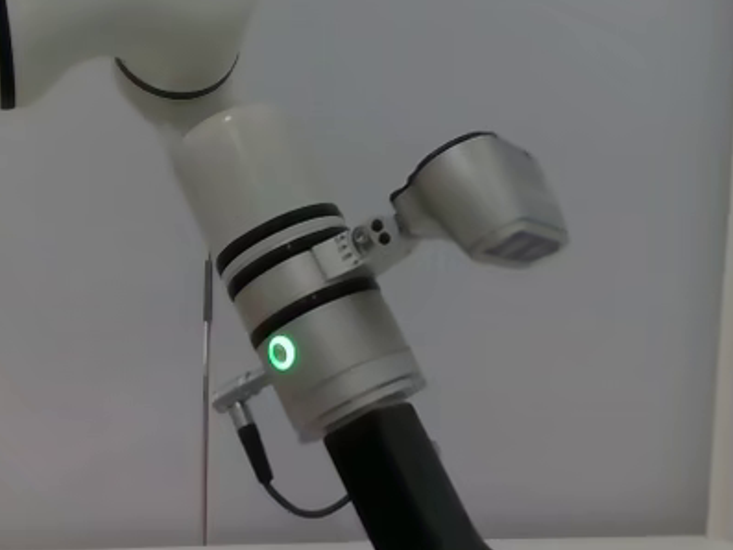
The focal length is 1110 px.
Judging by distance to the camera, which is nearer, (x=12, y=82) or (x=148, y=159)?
(x=12, y=82)

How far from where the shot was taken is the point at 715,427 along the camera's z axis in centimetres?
81.1

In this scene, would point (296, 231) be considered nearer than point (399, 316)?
Yes

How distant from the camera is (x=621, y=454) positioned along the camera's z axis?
80.0cm

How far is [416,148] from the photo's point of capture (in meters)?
0.734

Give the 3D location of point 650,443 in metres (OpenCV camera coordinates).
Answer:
(0.198, 0.118, 0.803)

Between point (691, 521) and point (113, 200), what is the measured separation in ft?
1.521

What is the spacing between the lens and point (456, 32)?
0.729m

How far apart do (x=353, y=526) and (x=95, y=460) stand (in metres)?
0.179

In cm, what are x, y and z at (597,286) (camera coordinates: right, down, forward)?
(15.7, 0.8, 77.8)

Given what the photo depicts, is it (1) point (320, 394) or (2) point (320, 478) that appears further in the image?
(2) point (320, 478)

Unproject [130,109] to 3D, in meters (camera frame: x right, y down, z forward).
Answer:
(-0.147, -0.103, 0.689)

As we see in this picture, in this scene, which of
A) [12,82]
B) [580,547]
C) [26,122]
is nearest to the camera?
[12,82]

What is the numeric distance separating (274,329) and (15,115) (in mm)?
325

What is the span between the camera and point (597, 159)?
0.764 meters

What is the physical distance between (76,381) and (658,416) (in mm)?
401

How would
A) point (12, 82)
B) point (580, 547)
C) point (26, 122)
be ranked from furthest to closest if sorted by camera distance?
point (580, 547), point (26, 122), point (12, 82)

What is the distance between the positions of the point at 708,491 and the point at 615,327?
14.0cm

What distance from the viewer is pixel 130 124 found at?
690mm

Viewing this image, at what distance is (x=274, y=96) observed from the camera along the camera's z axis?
0.708m

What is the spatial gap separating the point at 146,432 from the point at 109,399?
3.3cm

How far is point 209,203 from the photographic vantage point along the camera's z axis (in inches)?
17.39

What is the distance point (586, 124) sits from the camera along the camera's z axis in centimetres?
75.9
